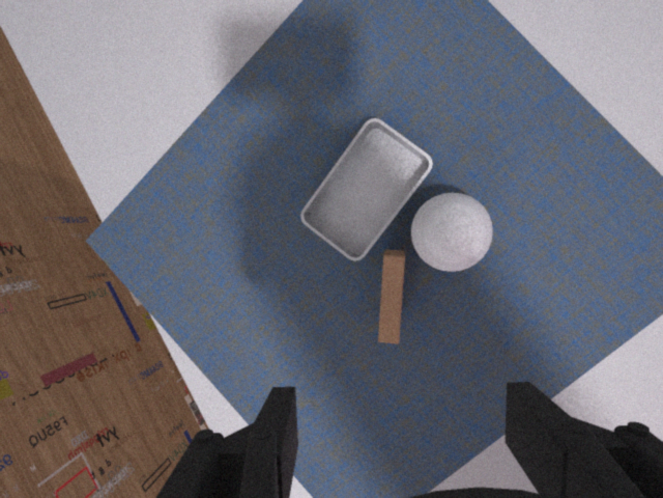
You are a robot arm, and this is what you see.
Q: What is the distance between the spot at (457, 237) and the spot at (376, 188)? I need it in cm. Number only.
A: 7.2
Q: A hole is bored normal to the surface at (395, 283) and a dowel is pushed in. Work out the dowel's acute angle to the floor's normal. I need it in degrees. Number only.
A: 0
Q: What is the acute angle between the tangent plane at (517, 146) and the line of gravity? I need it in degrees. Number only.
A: 90
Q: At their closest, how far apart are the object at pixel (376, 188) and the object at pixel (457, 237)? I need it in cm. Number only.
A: 0.9
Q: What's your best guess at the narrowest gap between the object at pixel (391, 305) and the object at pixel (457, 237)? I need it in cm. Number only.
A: 0.7
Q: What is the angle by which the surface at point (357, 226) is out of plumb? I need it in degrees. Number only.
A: 90
